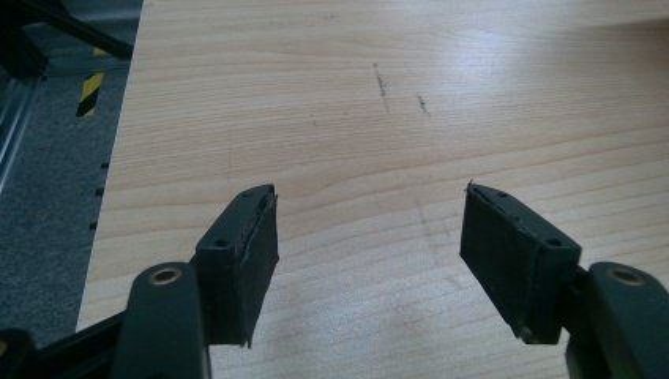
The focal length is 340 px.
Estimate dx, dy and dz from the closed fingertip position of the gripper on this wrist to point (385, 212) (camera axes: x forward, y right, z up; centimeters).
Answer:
(5.8, 1.6, -0.4)

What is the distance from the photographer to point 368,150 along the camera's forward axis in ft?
0.625

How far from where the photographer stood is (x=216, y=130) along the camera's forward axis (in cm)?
19.2

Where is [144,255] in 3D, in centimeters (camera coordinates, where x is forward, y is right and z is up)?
(15.3, -8.5, -2.9)

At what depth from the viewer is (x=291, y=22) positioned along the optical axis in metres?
0.245

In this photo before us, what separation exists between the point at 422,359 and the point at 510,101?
6.44 inches

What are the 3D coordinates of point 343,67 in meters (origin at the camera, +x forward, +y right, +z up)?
(0.224, 0.005, 0.080)

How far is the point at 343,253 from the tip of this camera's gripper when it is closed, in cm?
5.2

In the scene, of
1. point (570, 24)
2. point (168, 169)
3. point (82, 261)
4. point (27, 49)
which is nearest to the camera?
point (168, 169)

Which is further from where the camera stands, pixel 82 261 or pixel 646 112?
pixel 82 261

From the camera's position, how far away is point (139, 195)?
0.168 meters

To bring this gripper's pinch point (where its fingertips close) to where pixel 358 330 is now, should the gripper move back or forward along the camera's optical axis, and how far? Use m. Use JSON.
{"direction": "forward", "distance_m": 0.030}

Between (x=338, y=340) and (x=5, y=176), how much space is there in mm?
1160

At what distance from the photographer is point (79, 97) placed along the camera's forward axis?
1.050 m

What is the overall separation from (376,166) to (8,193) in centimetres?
110.2

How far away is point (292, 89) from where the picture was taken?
0.694ft

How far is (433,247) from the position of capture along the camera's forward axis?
163 millimetres

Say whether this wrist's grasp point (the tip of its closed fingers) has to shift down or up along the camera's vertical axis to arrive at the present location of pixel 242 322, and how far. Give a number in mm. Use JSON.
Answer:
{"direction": "down", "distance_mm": 22}

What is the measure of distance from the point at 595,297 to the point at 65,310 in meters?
0.945

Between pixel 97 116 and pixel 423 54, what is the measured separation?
1.100 meters

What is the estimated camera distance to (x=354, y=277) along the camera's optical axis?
0.155 meters

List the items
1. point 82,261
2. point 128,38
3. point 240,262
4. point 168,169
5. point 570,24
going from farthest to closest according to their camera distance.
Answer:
point 128,38 > point 82,261 > point 570,24 > point 168,169 > point 240,262

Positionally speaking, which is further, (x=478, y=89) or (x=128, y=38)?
(x=128, y=38)

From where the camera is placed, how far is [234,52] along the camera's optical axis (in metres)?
0.226

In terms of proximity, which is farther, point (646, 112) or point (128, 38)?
point (128, 38)

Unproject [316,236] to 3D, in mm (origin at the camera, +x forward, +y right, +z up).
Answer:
(164, -9, -22)

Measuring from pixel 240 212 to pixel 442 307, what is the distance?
0.345ft
